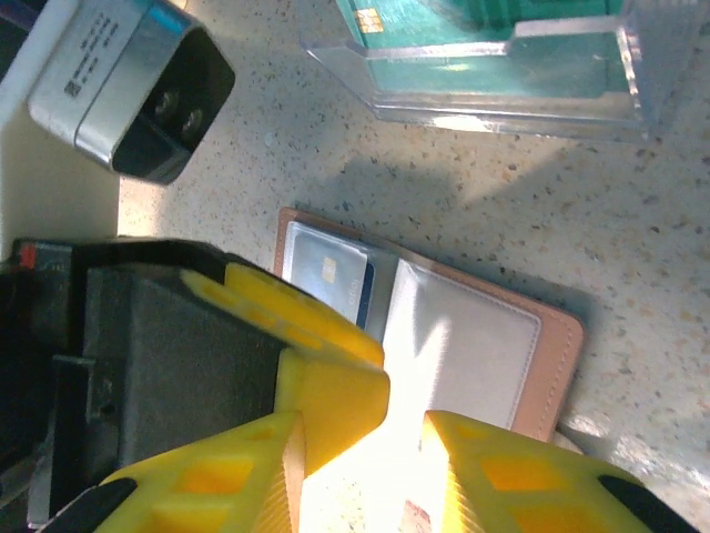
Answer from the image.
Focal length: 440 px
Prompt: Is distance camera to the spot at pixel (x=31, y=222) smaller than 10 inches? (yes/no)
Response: Yes.

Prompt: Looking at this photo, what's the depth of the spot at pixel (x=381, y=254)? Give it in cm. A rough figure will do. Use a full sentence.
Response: Seen from the camera, the spot at pixel (x=381, y=254) lies at a depth of 18 centimeters.

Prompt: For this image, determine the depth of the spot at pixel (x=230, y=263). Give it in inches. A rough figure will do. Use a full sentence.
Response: The estimated depth of the spot at pixel (x=230, y=263) from the camera is 6 inches.

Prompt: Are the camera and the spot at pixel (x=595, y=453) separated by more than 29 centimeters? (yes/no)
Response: No.

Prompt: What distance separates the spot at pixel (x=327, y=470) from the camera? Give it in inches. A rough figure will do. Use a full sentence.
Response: The spot at pixel (x=327, y=470) lies at roughly 9 inches from the camera.

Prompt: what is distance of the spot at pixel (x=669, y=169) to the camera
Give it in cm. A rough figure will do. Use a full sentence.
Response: The spot at pixel (x=669, y=169) appears at a camera distance of 12 centimeters.

